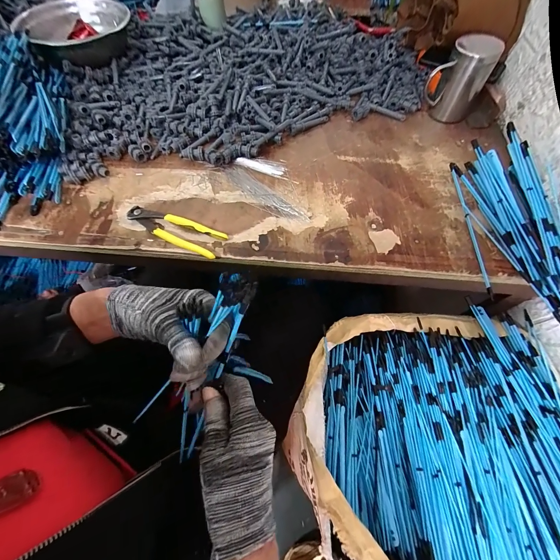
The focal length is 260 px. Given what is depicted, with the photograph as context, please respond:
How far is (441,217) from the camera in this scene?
0.428 metres

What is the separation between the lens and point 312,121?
54.2 cm

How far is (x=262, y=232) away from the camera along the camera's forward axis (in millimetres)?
418

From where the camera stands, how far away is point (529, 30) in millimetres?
481

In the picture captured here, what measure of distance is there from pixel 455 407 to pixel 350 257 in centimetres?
24.9

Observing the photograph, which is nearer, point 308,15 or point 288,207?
point 288,207

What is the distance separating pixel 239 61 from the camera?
61.7 cm

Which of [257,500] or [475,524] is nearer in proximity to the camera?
[257,500]

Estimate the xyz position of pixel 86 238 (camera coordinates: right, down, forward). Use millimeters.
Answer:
(-303, -66, 413)

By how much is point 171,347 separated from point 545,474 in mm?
457

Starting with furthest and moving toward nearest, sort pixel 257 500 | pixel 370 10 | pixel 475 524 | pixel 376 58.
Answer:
pixel 370 10, pixel 376 58, pixel 475 524, pixel 257 500

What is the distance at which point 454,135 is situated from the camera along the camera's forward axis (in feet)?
1.752

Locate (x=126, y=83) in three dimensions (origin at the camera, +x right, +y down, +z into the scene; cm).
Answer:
(-33.6, -43.3, 57.3)

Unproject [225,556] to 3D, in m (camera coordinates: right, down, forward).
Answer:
(-0.041, 0.209, 0.199)

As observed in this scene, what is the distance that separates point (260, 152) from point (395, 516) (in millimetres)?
601

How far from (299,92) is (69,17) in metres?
0.567

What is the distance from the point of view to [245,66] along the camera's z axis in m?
0.616

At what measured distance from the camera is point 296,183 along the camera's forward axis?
46.4 cm

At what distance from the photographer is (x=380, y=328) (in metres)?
0.424

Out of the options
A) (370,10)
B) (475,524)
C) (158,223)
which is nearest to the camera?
(475,524)

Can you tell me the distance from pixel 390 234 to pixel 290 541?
3.333 feet

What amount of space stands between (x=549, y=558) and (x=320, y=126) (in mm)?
706
